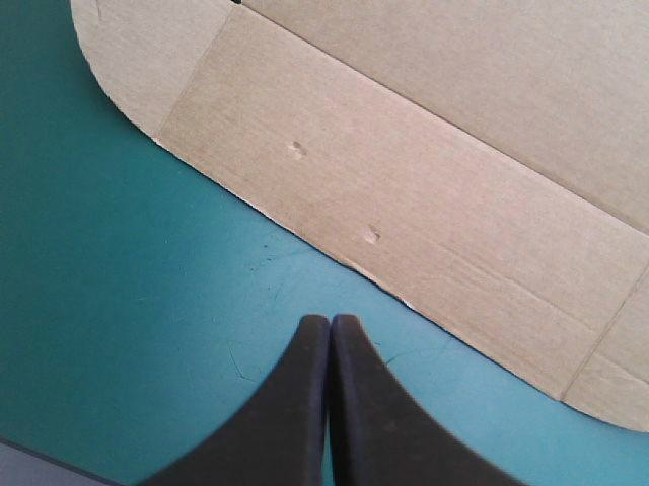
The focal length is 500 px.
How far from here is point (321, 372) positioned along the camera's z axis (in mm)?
92

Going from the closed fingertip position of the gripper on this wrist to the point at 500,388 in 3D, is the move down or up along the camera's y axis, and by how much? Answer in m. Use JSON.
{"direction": "down", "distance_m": 0.059}

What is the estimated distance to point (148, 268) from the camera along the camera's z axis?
0.969 ft

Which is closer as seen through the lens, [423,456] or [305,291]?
[423,456]

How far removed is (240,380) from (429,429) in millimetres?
221

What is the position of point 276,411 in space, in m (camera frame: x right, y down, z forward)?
(-0.007, 0.030, 0.078)

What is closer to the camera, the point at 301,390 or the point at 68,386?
the point at 301,390

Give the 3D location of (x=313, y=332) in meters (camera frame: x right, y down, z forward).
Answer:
(-0.002, 0.024, 0.107)

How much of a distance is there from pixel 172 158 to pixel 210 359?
12.5cm

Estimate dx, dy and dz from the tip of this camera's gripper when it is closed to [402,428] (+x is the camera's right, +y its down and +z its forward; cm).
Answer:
(1.0, -0.2, -4.9)

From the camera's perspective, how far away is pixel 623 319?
0.28 m

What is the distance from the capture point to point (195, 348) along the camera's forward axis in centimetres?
28.3

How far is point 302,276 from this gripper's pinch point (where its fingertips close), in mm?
169

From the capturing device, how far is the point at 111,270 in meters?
0.30

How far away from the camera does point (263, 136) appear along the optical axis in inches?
12.32

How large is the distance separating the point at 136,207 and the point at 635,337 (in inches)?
11.58

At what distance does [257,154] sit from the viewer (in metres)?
0.31

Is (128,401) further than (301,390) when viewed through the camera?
Yes

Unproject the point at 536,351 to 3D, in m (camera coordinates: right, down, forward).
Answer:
(0.117, 0.073, 0.277)

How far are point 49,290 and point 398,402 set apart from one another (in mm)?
273

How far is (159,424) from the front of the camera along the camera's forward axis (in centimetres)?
27.3

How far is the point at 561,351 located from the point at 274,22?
0.27 metres

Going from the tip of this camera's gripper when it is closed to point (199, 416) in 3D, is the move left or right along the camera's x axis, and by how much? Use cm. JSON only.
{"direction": "left", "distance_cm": 6.9}

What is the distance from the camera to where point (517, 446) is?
0.27m

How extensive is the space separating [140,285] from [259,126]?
4.70 inches
